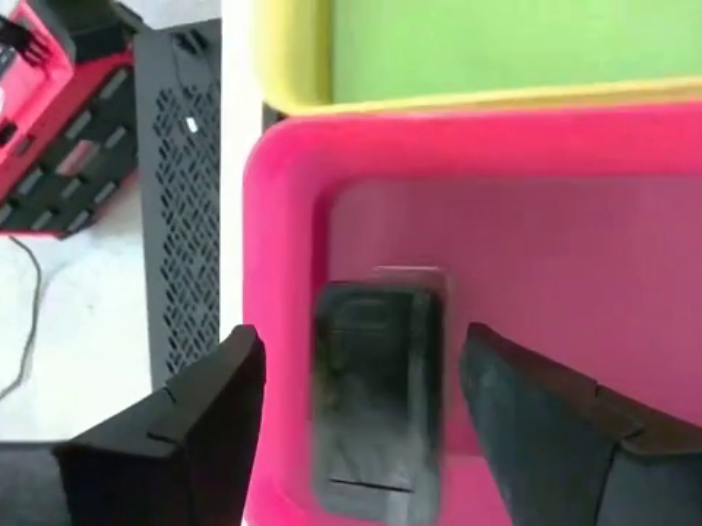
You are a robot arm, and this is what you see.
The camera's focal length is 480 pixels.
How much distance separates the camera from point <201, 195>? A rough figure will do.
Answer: 19 inches
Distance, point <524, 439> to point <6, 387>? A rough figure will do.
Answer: 59 inches
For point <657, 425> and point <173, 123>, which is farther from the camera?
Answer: point <173, 123>
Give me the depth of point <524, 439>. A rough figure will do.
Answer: 3 inches
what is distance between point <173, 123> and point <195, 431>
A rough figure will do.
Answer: 19 inches
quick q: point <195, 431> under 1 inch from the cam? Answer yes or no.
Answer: no
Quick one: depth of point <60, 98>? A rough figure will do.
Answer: 28 inches
